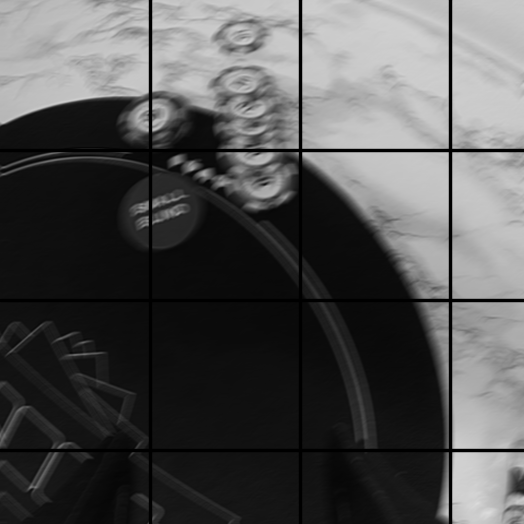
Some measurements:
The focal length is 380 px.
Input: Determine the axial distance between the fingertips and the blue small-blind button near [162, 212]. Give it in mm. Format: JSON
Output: {"estimate_mm": 145}
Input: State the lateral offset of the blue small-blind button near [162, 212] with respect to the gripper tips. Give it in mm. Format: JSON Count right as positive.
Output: {"right_mm": -38}
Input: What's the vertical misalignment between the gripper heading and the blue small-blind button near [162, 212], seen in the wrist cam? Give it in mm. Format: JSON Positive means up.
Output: {"up_mm": 18}
